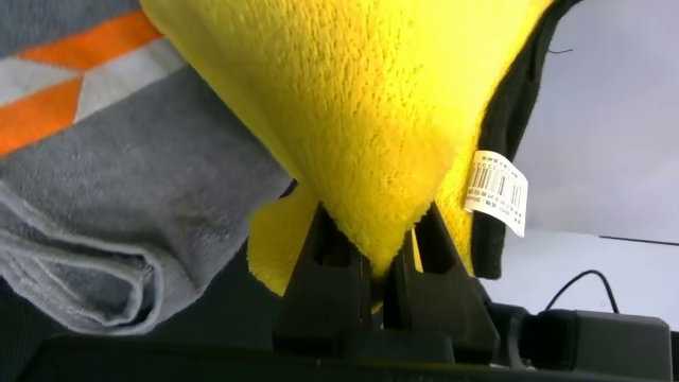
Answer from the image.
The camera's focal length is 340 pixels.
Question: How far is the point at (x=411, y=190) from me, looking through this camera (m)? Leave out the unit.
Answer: 0.09

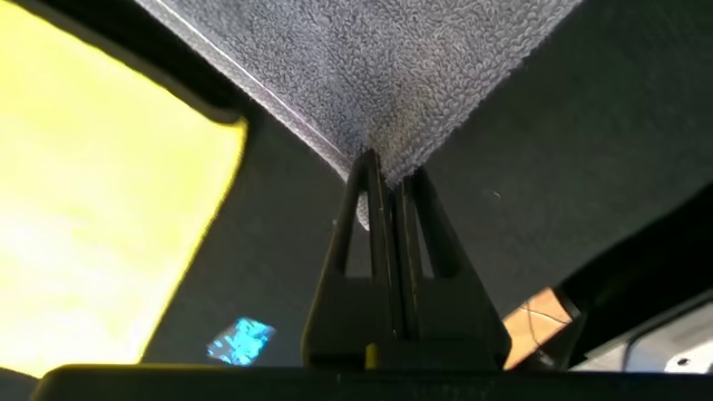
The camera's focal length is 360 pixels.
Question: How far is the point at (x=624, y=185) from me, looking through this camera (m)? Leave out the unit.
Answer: 0.16

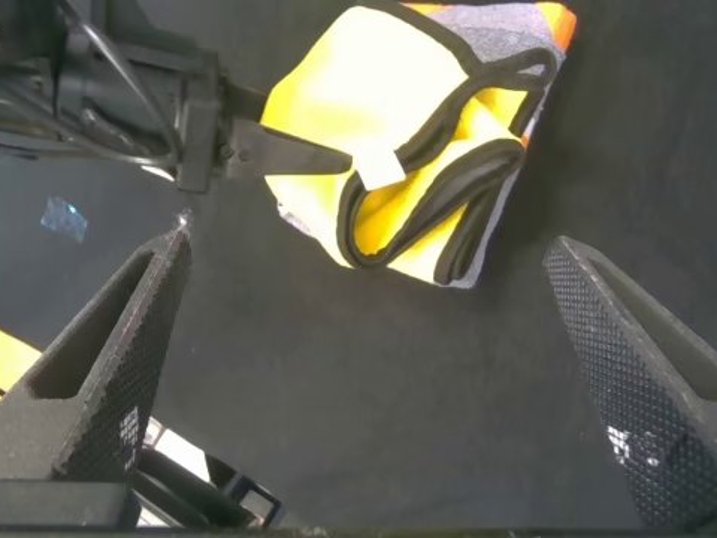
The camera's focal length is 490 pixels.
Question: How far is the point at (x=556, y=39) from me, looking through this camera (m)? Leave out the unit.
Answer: 0.33

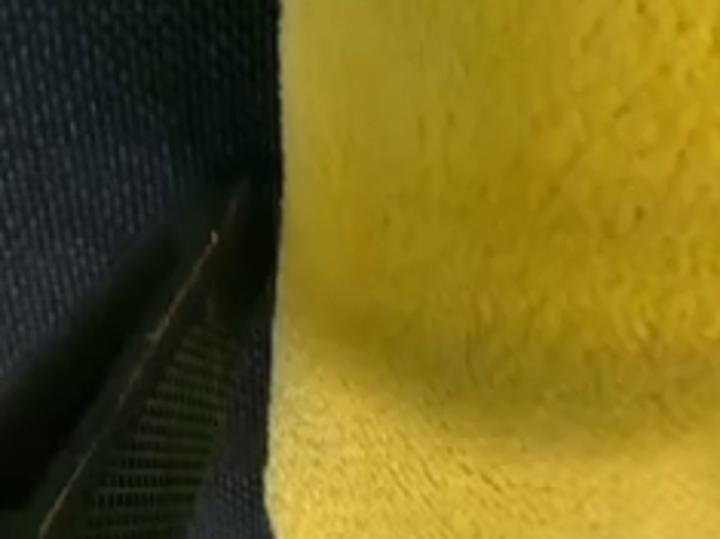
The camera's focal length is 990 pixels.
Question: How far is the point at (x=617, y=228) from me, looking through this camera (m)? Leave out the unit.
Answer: 0.10

